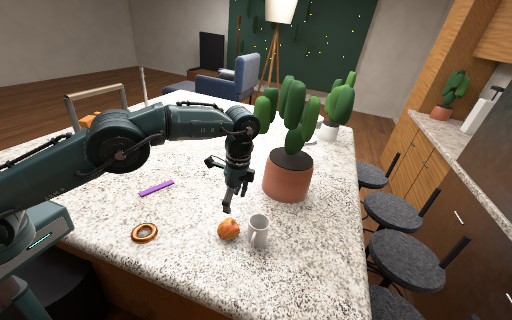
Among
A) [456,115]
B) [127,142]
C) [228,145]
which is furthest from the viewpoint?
[456,115]

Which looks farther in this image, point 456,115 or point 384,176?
point 456,115

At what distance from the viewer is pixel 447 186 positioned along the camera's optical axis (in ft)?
5.564

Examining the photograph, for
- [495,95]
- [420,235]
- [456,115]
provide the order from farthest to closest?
[456,115] → [495,95] → [420,235]

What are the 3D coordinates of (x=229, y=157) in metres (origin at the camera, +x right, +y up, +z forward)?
(-0.059, 0.006, 0.503)

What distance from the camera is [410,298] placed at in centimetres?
173.3

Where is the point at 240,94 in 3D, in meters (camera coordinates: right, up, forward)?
(-0.264, 1.114, 3.820)

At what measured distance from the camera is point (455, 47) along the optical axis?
2.364m

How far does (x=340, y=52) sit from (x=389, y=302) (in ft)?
17.782

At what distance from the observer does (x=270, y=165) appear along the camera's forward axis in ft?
3.372

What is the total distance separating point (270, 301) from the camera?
0.677 meters

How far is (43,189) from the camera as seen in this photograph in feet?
1.104

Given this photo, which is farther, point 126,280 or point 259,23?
point 259,23

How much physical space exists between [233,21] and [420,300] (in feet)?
20.577

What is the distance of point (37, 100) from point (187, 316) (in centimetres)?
502.9

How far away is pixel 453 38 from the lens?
7.746ft

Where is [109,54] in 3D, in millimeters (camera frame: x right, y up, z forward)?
(-4142, 2982, 6349)

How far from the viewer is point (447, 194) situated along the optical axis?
1.670 metres

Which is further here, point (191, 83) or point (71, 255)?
point (191, 83)

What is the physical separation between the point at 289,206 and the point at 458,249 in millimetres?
867

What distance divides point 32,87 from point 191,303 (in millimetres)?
5960

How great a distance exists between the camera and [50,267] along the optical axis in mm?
1156

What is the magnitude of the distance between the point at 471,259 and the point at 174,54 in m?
7.570
